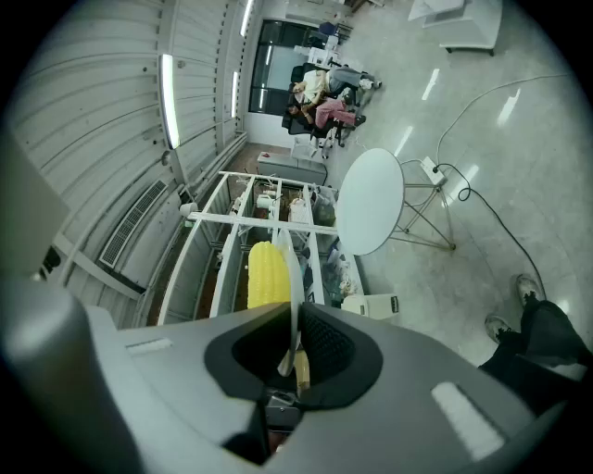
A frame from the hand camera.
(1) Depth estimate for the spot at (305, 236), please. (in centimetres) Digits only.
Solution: 171.5
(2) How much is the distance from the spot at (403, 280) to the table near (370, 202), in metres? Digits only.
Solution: 0.846
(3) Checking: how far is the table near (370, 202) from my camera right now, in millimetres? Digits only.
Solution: 532
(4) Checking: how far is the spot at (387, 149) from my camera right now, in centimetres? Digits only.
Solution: 116.5
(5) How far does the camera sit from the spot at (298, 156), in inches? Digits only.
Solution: 114.4
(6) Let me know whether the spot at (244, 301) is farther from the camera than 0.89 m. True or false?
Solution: true
